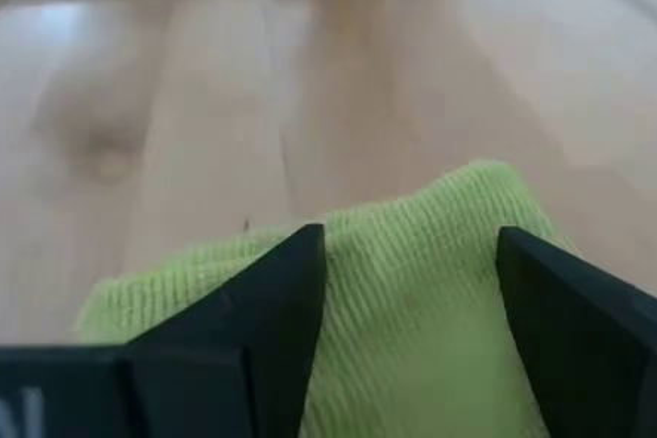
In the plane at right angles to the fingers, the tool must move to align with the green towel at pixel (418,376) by 1 mm to the left and 20 mm down.
